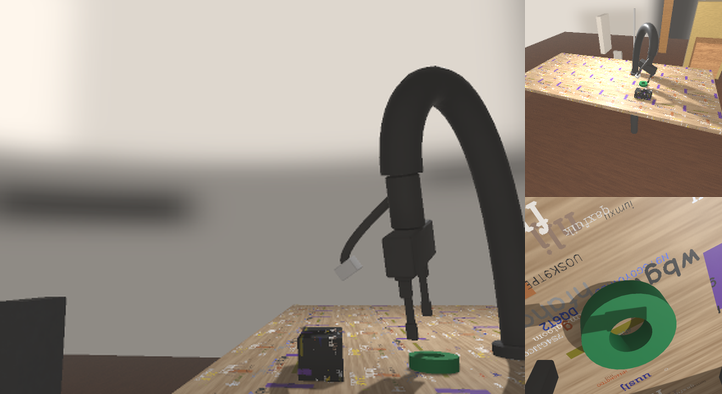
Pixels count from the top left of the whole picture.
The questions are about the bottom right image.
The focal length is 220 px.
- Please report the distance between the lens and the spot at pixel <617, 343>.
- approx. 6.7 in
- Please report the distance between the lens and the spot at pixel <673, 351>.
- approx. 8.1 in
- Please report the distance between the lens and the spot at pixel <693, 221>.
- approx. 5.6 in
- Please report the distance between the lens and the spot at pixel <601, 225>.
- approx. 5.2 in
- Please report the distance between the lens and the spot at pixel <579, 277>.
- approx. 5.8 in
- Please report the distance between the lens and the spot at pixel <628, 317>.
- approx. 5.8 in
